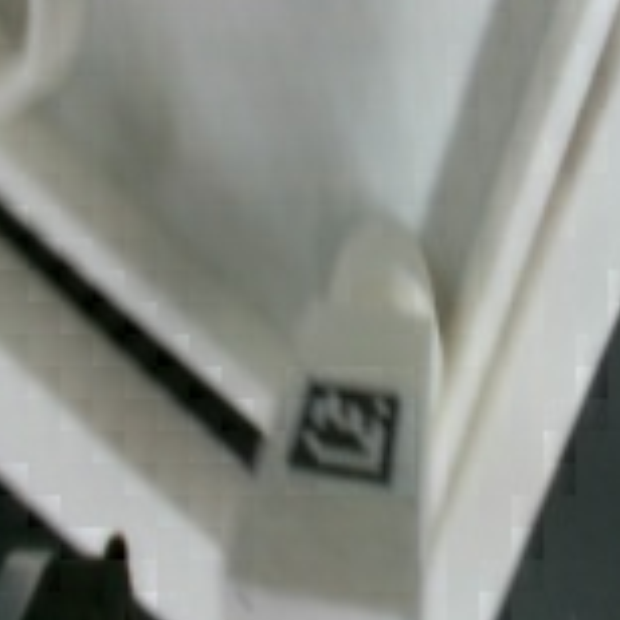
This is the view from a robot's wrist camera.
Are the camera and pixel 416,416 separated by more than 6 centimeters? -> yes
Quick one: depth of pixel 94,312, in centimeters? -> It's about 20.2 centimeters away.
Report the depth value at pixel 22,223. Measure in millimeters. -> Around 200 millimeters.
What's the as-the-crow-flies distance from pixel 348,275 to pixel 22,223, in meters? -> I get 0.101 meters.
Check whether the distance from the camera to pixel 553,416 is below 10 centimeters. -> no
